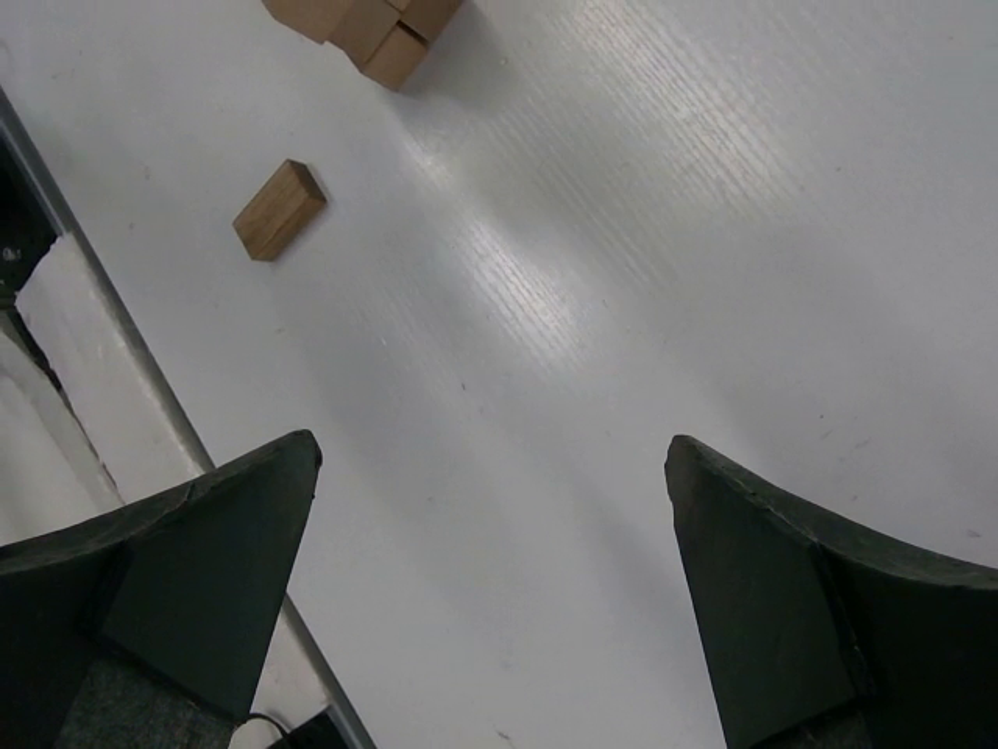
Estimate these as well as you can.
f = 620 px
Question: What would a ruler say the small block located at (289,202) is, lengthwise? Give it in cm. Leave out the unit.
Answer: 6.1

Question: Verify: width of the small block located at (289,202) > 7 cm? Yes or no?
Answer: No

Question: Range to the small block located at (289,202)? Give it in cm. Leave out the unit.
Answer: 35.7

